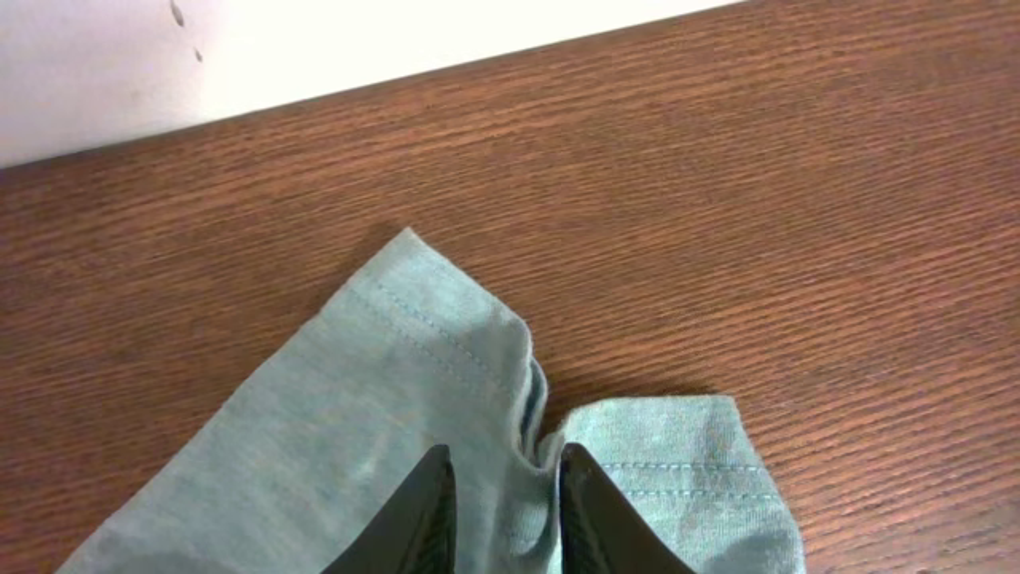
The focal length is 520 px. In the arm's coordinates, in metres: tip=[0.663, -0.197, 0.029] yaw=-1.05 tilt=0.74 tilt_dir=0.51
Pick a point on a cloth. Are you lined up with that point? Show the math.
Cloth: at (405, 373)
Spot straight below the gripper: (507, 464)
Gap right in the image ≈ -0.025 m
Gap up in the image ≈ 0.021 m
Image right, in the arm's axes = (cos(yaw), sin(yaw)) = (cos(-1.05), sin(-1.05)) = (0.498, -0.867)
Image up, in the arm's axes = (-sin(yaw), cos(yaw)) = (0.867, 0.498)
Move = gap right × image right + gap up × image up = -0.025 × (0.498, -0.867) + 0.021 × (0.867, 0.498) = (0.006, 0.032) m
New position = tip + move = (0.663, -0.197) + (0.006, 0.032) = (0.669, -0.165) m
Distance to move = √(0.006² + 0.032²) = 0.033 m
Lined up (within 0.02 m)? 0.033 ≥ 0.02, so no
